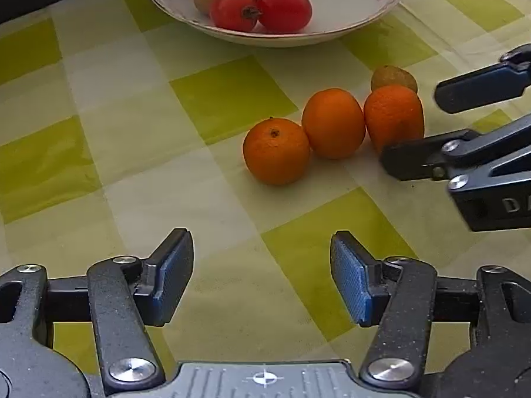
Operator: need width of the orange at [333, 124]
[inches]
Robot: 1.2 inches
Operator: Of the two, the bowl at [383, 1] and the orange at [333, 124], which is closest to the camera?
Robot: the orange
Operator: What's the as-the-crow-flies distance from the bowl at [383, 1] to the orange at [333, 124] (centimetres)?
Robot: 11.7 centimetres
